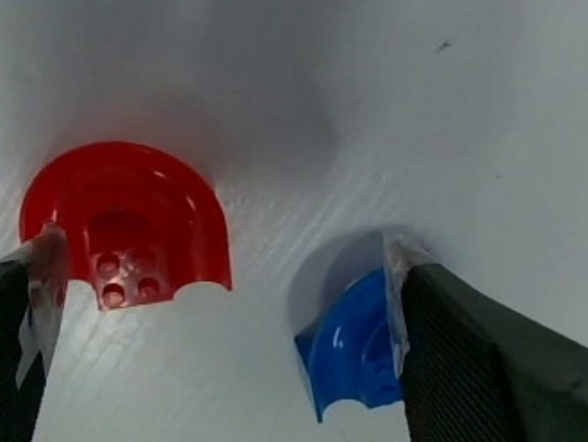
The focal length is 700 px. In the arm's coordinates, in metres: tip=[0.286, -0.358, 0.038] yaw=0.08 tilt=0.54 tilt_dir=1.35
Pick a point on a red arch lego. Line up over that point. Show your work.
Red arch lego: pixel (122, 246)
Going straight down, the gripper lands at: (215, 223)
Offset right in the image ≈ -0.021 m
Offset up in the image ≈ -0.004 m
Image right, in the arm's axes = (cos(yaw), sin(yaw)) = (cos(0.08), sin(0.08)) = (0.997, 0.080)
Image up, in the arm's axes = (-sin(yaw), cos(yaw)) = (-0.080, 0.997)
Move = offset right * image right + offset up * image up = -0.021 * (0.997, 0.080) + (-0.004) * (-0.080, 0.997) = (-0.021, -0.006) m
New position = tip + move = (0.286, -0.358) + (-0.021, -0.006) = (0.265, -0.364) m
Length of the move = sqrt((-0.021)^2 + (-0.006)^2) = 0.022 m
Lined up already (within 0.02 m)? 0.022 >= 0.02, so no
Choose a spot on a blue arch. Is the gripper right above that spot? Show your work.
Blue arch: pixel (350, 344)
Going straight down, the gripper lands at: (215, 223)
Offset right in the image ≈ 0.036 m
Offset up in the image ≈ -0.040 m
Image right, in the arm's axes = (cos(yaw), sin(yaw)) = (cos(0.08), sin(0.08)) = (0.997, 0.080)
Image up, in the arm's axes = (-sin(yaw), cos(yaw)) = (-0.080, 0.997)
Move = offset right * image right + offset up * image up = 0.036 * (0.997, 0.080) + (-0.040) * (-0.080, 0.997) = (0.039, -0.037) m
New position = tip + move = (0.286, -0.358) + (0.039, -0.037) = (0.325, -0.395) m
Length of the move = sqrt(0.039^2 + (-0.037)^2) = 0.054 m
Lined up (within 0.02 m)? 0.054 >= 0.02, so no
